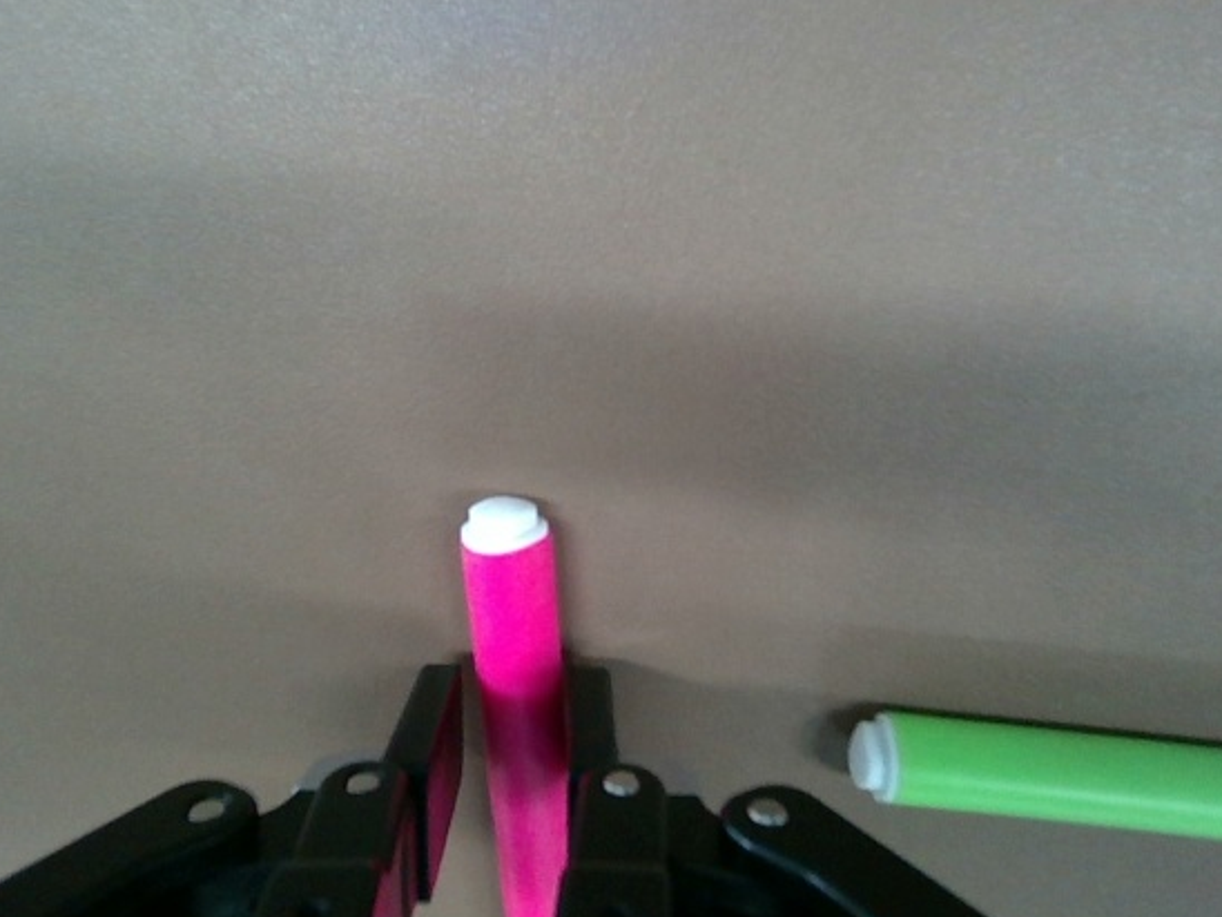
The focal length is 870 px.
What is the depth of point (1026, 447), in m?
0.144
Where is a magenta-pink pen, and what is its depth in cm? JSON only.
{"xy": [509, 552], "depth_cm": 14.0}
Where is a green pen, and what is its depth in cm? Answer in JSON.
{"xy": [924, 761], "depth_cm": 14.9}
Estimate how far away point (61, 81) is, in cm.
14.4
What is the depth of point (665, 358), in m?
0.146
